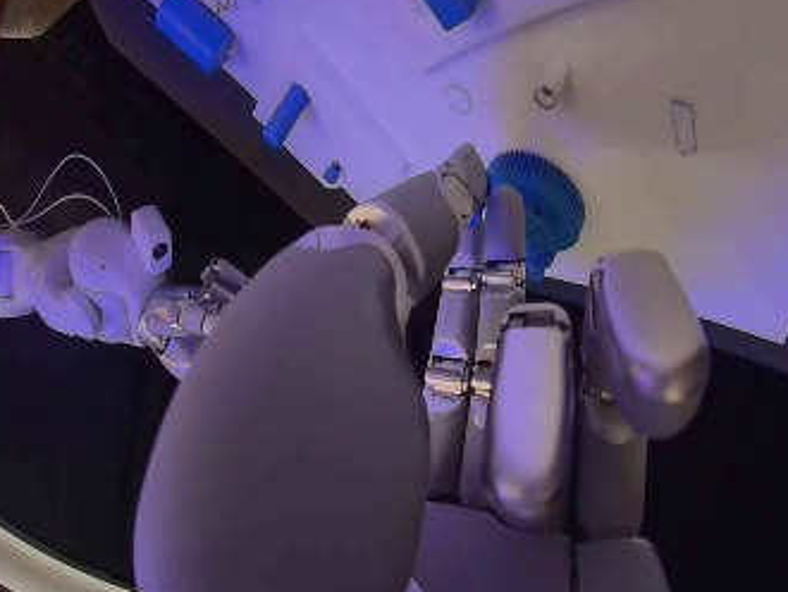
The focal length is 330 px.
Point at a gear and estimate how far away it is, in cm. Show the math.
Location: (531, 204)
Opposite edges: (520, 150), (560, 250)
Span in pixels = sqrt((560 - 520)^2 + (250 - 150)^2) = 108 px
True span: about 4.9 cm
Distance = focal length * true span / span in pixels = 330 * 4.9 / 108 = 15.0 cm
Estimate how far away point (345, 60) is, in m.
0.169
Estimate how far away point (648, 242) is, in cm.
13.7
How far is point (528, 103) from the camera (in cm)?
12.4
